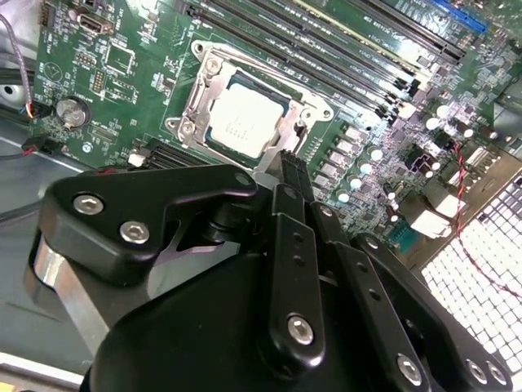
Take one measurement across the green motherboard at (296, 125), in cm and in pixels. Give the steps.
True size: about 33.2 cm
Opposite edges: (31, 125), (493, 125)
Apparent size = 493 - 31 = 462 px
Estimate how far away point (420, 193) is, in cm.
24.7
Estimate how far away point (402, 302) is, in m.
0.102
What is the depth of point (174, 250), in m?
0.101
